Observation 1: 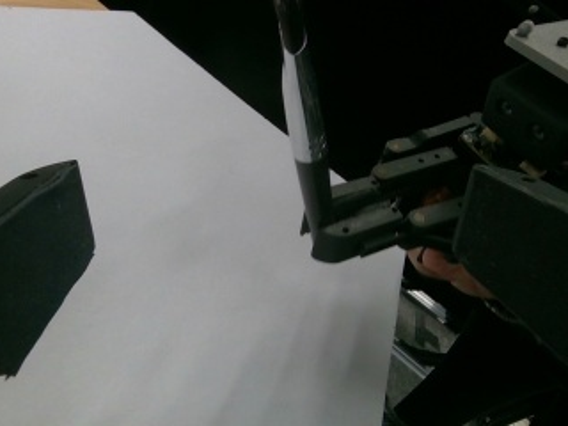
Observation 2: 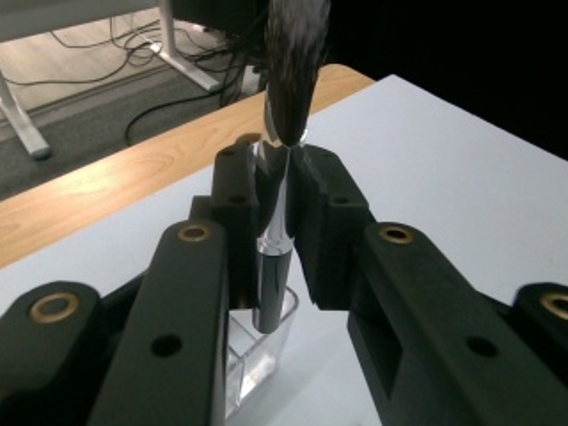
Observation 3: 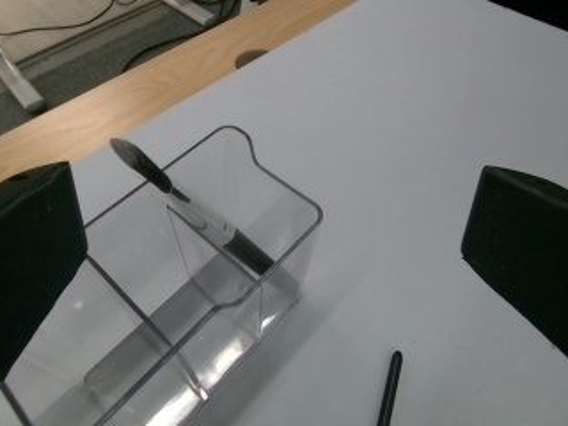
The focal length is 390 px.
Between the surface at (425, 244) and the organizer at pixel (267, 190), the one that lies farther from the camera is the surface at (425, 244).
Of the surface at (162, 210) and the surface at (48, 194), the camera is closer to the surface at (48, 194).
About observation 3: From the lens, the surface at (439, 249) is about 10.4 inches away.
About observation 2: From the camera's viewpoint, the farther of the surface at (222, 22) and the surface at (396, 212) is the surface at (222, 22).
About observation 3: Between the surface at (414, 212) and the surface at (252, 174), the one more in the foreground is the surface at (252, 174).
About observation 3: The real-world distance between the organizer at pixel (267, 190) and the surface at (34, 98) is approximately 53.7 inches.
